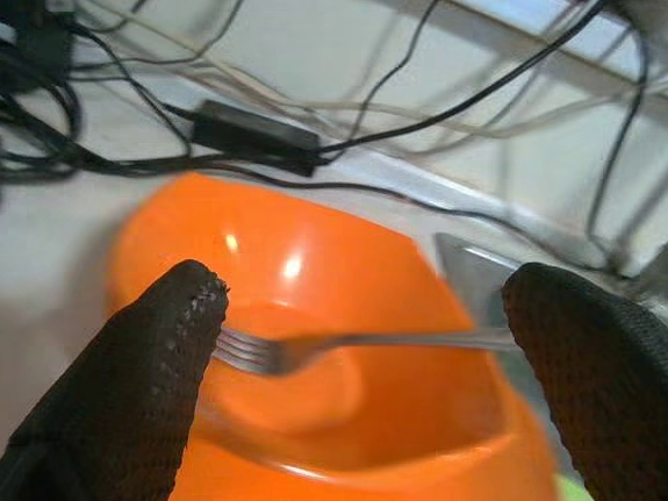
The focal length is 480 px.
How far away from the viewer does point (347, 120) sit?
0.503 metres

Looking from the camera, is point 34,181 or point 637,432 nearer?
point 637,432

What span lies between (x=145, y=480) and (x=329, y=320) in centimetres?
22.8

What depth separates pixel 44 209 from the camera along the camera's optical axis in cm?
30.3

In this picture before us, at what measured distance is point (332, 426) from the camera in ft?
0.793

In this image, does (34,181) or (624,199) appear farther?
(624,199)

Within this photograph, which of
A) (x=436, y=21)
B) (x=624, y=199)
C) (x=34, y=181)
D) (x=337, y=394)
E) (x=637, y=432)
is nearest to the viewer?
(x=637, y=432)

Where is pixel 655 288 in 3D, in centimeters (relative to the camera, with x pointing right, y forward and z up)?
(35.0, 50.3, -4.2)

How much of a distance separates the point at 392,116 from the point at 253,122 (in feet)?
0.488

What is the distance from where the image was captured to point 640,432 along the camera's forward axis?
0.206ft

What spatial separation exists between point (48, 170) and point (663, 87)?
558 millimetres

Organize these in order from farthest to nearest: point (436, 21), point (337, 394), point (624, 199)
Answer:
1. point (624, 199)
2. point (436, 21)
3. point (337, 394)

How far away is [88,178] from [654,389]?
0.375 metres

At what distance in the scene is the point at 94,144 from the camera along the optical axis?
389 mm

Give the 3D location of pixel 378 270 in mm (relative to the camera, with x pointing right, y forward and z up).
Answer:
(28, 296, -13)

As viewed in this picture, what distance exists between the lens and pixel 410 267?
0.292 metres

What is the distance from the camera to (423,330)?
0.270 metres

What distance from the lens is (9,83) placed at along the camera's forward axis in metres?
0.368

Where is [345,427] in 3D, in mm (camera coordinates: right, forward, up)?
(6, 241, -93)

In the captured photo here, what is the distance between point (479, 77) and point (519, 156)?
0.109 metres

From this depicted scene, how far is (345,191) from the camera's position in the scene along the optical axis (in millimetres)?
506

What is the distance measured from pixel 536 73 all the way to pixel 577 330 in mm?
475

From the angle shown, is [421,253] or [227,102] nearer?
[421,253]
